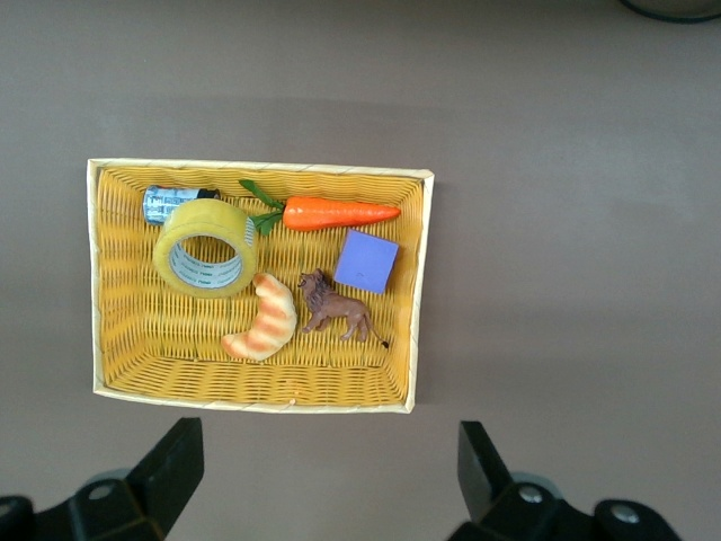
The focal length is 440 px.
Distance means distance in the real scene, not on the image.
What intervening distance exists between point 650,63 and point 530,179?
209mm

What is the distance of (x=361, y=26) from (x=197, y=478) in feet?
1.76

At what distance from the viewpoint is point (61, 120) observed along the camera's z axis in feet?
1.76

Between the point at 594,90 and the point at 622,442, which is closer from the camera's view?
the point at 594,90

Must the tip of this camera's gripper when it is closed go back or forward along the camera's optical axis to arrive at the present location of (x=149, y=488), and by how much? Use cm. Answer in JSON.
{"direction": "back", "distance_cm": 5.1}

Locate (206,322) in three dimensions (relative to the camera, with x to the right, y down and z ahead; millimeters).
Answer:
(-204, 66, 567)

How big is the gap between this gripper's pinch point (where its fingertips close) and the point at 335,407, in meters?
0.36

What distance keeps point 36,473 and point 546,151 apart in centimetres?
80.5

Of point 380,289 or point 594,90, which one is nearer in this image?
point 380,289

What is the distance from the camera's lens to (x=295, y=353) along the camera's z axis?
1.876 ft

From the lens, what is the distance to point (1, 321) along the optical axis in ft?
1.85

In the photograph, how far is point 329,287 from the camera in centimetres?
55.5

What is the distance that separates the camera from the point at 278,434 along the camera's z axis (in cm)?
59.1

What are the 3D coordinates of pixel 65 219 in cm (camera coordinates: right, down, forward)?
(-37.9, -6.8, 55.0)

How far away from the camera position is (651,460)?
2.001ft

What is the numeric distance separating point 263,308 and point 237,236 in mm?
106

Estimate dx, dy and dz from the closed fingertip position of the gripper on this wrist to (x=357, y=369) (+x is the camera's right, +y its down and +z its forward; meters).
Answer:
(0.003, 0.068, 0.413)

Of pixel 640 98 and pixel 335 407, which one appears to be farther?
pixel 640 98

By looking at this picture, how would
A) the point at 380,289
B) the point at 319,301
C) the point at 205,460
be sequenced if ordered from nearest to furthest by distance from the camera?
the point at 380,289 → the point at 319,301 → the point at 205,460

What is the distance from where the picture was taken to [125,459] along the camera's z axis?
23.22 inches

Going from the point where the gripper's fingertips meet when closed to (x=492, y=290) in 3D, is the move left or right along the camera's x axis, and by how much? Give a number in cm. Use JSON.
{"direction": "right", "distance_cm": 18.2}

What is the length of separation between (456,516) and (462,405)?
0.17 m

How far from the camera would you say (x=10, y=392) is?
574 millimetres

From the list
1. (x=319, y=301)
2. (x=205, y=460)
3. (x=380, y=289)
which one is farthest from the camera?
(x=205, y=460)

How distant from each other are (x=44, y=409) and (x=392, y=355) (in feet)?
1.55

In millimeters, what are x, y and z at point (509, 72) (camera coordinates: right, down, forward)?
(184, -251, 544)

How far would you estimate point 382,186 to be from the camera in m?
0.50
